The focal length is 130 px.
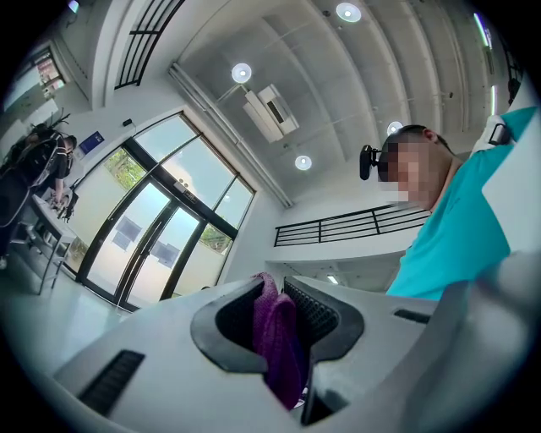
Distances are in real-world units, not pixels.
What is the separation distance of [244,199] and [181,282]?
2672 millimetres

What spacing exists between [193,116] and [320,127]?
341.6 centimetres

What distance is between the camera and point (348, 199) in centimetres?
312.8

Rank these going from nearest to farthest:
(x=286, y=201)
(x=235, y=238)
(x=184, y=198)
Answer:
1. (x=184, y=198)
2. (x=235, y=238)
3. (x=286, y=201)

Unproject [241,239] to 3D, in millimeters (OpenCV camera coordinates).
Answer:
(-722, 622, 3032)

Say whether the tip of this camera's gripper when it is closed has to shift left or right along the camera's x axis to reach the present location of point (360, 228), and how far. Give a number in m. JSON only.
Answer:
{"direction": "right", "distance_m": 2.054}

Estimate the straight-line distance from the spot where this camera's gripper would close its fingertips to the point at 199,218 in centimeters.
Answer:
292.9

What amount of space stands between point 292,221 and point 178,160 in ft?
11.343

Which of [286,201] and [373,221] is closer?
[373,221]

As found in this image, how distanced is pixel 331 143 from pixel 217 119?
3.206m

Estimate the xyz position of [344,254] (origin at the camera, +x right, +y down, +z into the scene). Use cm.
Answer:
(157.0, 84.9, 242.4)

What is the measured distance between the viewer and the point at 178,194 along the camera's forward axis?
2227mm

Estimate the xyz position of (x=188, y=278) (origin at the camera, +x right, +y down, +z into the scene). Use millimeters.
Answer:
(-1641, 1278, 2103)

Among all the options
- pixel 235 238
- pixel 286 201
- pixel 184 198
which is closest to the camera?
pixel 184 198

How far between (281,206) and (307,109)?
3.191 meters

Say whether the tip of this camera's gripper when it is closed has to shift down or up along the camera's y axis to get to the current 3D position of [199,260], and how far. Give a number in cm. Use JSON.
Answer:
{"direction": "down", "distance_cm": 91.0}

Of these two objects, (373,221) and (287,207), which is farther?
(287,207)

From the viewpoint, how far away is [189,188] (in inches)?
97.52

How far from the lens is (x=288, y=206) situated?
4.450m

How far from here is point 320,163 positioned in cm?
382.7

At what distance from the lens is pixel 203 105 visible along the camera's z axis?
230.7 cm

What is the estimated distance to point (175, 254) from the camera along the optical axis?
2040 millimetres

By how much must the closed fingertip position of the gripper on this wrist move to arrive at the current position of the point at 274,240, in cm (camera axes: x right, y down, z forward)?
(10.2, 77.5, 384.2)

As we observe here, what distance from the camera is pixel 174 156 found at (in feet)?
7.393

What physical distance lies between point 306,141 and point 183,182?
135.23 inches

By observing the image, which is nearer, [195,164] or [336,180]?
[195,164]

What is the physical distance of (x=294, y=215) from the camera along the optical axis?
13.236 feet
